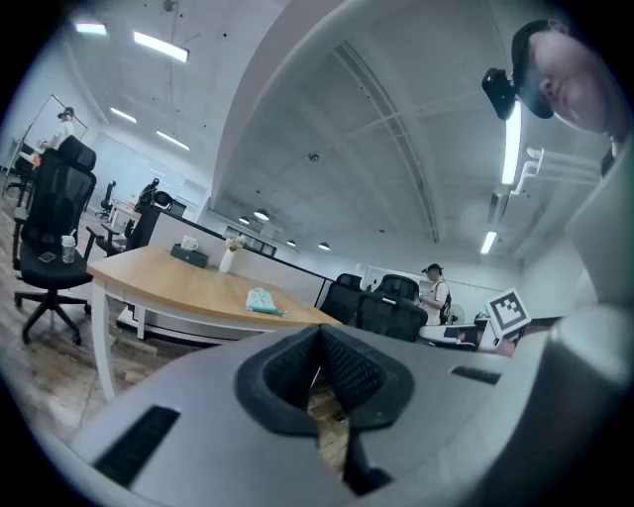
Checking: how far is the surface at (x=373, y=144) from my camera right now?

Its depth is about 2.33 meters.

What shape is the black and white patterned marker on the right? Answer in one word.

Square

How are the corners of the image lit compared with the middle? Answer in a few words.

Much darker, nearly black

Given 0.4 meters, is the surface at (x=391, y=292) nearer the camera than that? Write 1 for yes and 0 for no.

0

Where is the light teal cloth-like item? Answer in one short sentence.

It is on the wooden table.

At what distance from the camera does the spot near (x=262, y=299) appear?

0.65 meters.

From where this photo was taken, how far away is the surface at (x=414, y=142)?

1.81 meters from the camera.

